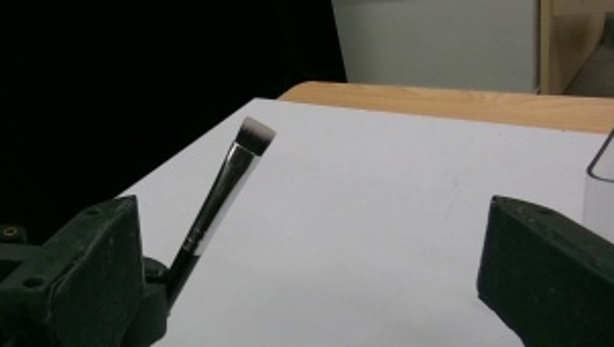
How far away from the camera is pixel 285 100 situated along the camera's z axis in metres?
0.672

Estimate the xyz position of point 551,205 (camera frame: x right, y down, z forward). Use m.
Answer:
(0.175, 0.024, 0.329)

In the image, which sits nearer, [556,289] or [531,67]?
[556,289]

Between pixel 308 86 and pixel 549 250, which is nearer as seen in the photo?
pixel 549 250

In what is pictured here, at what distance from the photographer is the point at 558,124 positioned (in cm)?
44.0

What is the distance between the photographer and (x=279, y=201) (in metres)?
0.424

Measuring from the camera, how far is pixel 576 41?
5.177ft

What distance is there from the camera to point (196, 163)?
0.538 m

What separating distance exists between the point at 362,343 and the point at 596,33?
1920mm

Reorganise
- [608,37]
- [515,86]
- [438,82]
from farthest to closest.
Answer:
1. [608,37]
2. [438,82]
3. [515,86]

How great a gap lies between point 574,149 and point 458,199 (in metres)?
0.104

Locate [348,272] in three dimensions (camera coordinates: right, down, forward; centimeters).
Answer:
(3.0, 7.3, 32.5)

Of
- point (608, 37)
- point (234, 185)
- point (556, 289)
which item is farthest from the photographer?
point (608, 37)

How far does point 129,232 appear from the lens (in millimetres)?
91

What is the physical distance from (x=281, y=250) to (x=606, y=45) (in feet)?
6.282

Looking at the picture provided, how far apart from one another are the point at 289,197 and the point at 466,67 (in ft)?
4.412

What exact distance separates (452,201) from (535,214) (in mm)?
283

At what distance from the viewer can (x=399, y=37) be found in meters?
1.664

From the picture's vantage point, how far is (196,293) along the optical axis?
1.142ft

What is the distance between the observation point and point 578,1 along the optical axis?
1.298 metres

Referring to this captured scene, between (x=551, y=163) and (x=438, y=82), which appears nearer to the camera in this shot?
(x=551, y=163)

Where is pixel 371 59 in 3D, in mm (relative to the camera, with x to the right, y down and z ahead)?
(249, -450, 1798)
